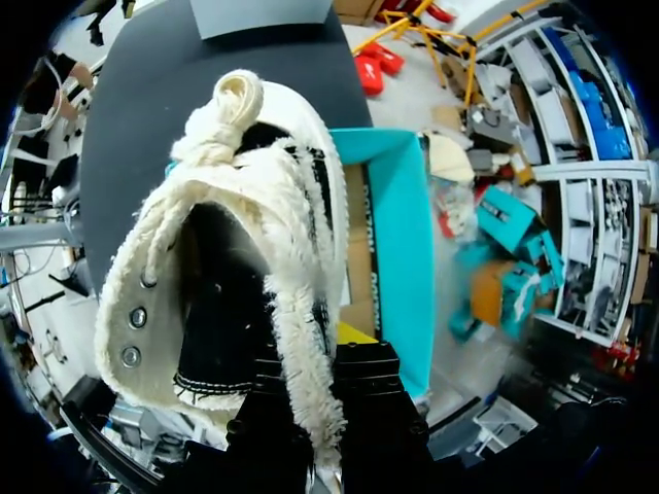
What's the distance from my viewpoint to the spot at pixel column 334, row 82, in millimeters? It's 347 millimeters away.
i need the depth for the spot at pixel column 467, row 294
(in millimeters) I'd estimate 1371 millimeters.
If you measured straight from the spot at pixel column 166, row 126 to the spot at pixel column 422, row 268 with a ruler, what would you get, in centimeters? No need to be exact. About 50 centimeters, straight-line.
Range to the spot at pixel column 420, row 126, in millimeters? 1201 millimeters from the camera.
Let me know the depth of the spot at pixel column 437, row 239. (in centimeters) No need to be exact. The depth is 129 centimeters.
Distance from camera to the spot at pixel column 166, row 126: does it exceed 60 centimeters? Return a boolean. False
